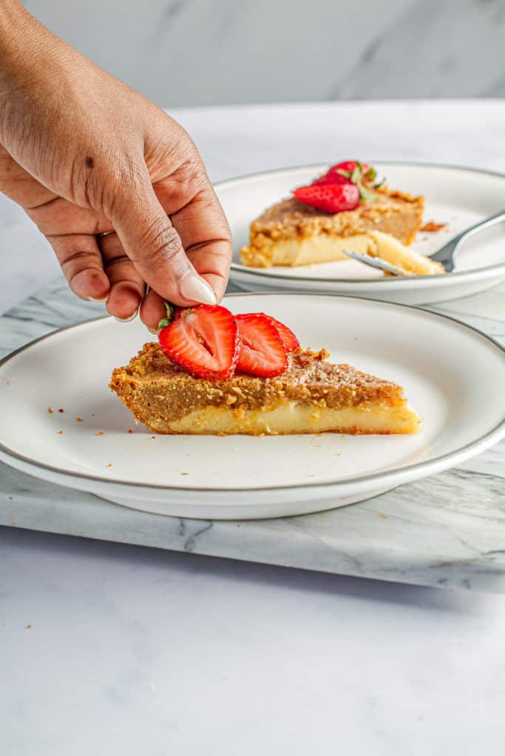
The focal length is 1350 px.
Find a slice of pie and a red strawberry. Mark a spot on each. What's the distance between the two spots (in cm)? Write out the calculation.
Slice of pie: at (262, 398), depth ≈ 51.2 cm
Red strawberry: at (202, 341), depth ≈ 51.5 cm
Gap in the image plane ≈ 3.1 cm
Depth gap = 51.5 - 51.2 = 0.3 cm
Distance = √(gap in the image plane² + depth gap²) = √(3.1² + 0.3²) = 3.1 cm
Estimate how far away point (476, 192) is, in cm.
75.5
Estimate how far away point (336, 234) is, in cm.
71.0
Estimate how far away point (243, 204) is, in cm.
76.4
